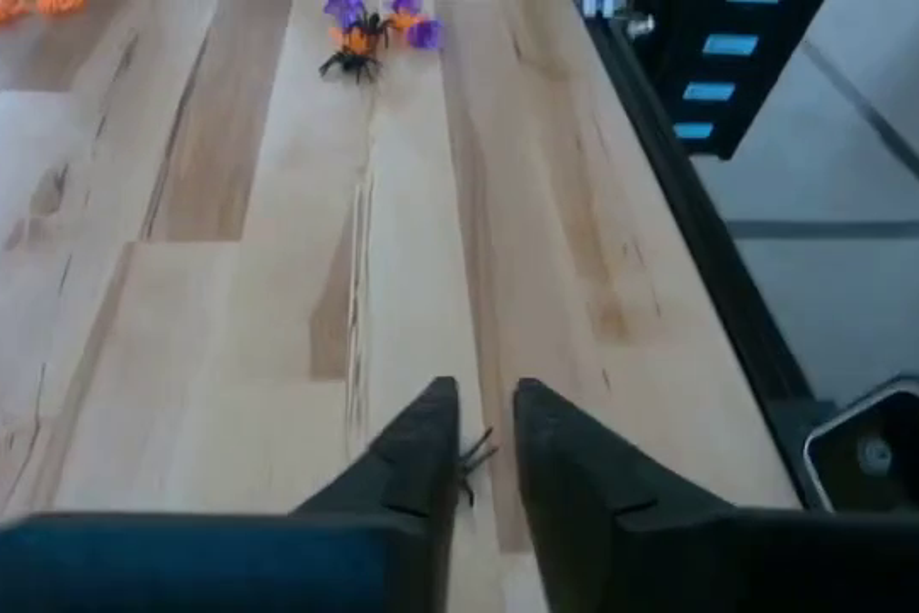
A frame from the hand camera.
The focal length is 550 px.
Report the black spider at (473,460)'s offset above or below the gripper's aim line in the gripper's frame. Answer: down by 4.6cm
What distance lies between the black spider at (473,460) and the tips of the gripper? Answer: ~6.6cm
